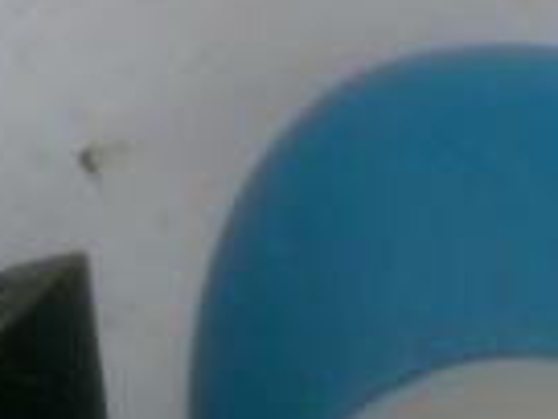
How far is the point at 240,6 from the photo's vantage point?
0.228 m

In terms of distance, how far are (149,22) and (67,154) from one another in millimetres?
40

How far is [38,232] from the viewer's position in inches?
9.67

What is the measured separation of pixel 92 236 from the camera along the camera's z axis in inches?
9.56

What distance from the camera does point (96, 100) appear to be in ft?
0.780

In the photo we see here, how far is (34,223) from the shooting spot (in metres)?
0.245

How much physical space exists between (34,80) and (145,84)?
0.029 m

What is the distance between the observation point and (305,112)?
22.2cm

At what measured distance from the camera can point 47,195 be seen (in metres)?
0.244

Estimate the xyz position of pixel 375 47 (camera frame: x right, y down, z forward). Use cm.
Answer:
(2.4, -4.0, 22.2)

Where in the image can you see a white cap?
(519, 375)

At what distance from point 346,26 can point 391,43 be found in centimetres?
1.2

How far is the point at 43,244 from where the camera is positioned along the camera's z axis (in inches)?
9.68

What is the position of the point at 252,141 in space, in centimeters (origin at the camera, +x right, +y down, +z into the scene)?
(-0.6, -1.7, 23.1)
